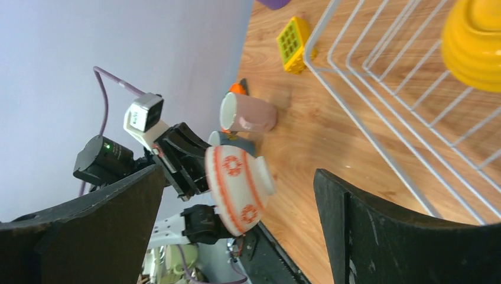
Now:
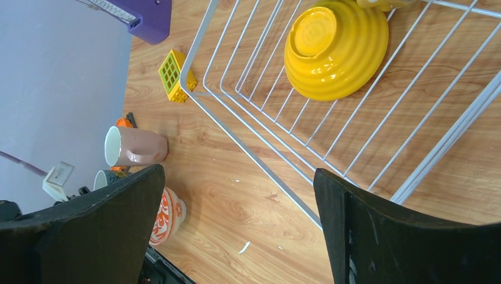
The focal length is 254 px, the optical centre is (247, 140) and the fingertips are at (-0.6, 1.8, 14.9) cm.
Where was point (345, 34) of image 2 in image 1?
out of view
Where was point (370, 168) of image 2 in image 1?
out of view
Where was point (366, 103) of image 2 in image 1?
out of view
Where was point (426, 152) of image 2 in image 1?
out of view
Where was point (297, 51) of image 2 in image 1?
[472, 23]
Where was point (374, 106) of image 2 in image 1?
out of view
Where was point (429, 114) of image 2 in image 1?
out of view
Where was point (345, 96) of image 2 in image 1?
out of view
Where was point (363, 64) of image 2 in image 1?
out of view
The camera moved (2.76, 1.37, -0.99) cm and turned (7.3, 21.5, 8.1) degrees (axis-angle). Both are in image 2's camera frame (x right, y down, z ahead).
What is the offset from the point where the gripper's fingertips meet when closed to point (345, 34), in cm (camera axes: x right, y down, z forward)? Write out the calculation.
In image 1: out of view, so can't triangulate
Depth ≈ 25.0 cm
Right of the camera = (x - centre x) * depth / focal length = (345 - 247) * 25.0 / 254 = 9.6 cm
Down from the camera = (y - centre y) * depth / focal length = (34 - 140) * 25.0 / 254 = -10.4 cm
Offset = (right, down, depth) - fingertips = (9.6, -10.4, 25.0) - (-0.6, 1.8, 14.9) = (10.2, -12.2, 10.1) cm
Between the fingers? no
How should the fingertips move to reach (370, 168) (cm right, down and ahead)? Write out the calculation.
In image 1: out of view, so can't triangulate
Depth ≈ 28.7 cm
Right of the camera = (x - centre x) * depth / focal length = (370 - 247) * 28.7 / 254 = 13.9 cm
Down from the camera = (y - centre y) * depth / focal length = (168 - 140) * 28.7 / 254 = 3.2 cm
Offset = (right, down, depth) - fingertips = (13.9, 3.2, 28.7) - (-0.6, 1.8, 14.9) = (14.5, 1.4, 13.8) cm
Between the fingers? no
